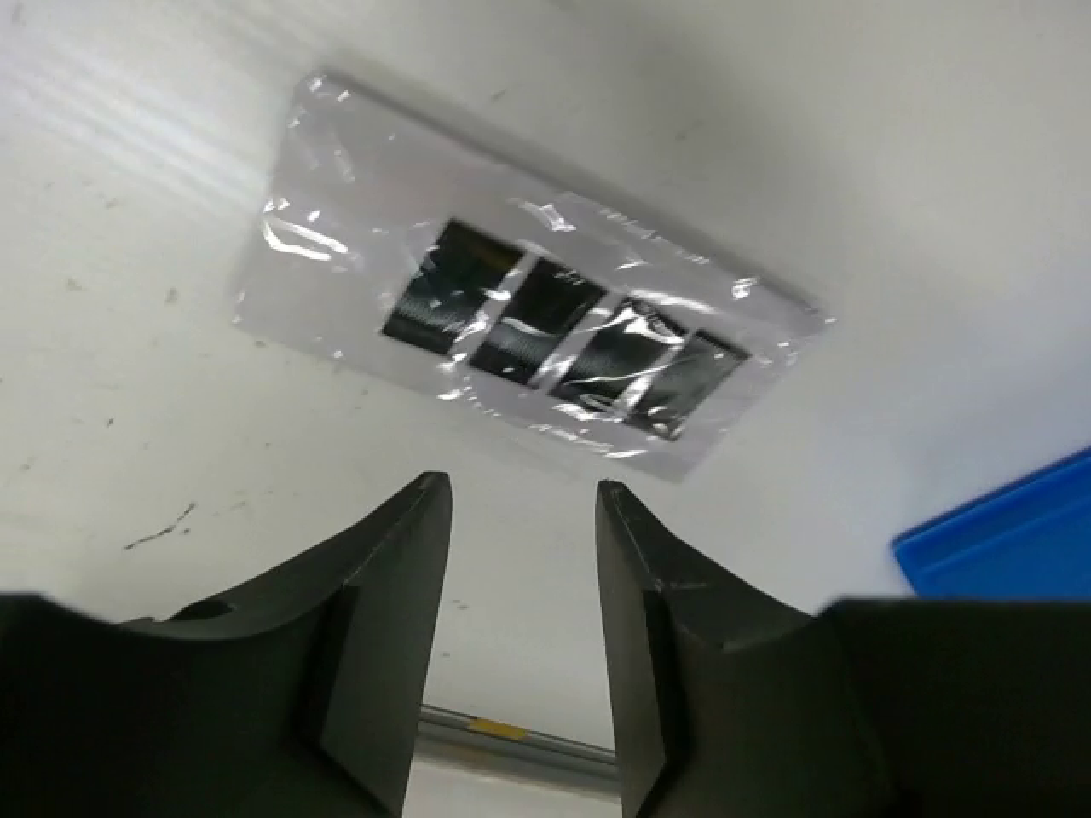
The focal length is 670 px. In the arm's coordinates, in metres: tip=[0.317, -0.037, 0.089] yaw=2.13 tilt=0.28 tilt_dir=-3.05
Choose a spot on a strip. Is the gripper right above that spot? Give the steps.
Strip: at (546, 324)
Where the gripper would land: (496, 327)
Gap right in the picture ≈ 0.015 m
Gap up in the picture ≈ 0.000 m
Picture right, in the arm's axes = (cos(yaw), sin(yaw)) = (cos(2.13), sin(2.13)) = (-0.531, 0.848)
Picture up, in the arm's axes = (-sin(yaw), cos(yaw)) = (-0.848, -0.531)
Move = gap right × picture right + gap up × picture up = 0.015 × (-0.531, 0.848) + 0.000 × (-0.848, -0.531) = (-0.008, 0.013) m
Target = tip + move = (0.317, -0.037) + (-0.008, 0.013) = (0.309, -0.024) m
Length of the move = √((-0.008)² + 0.013²) = 0.015 m
Lined up (within 0.02 m)? 0.015 < 0.02, so yes
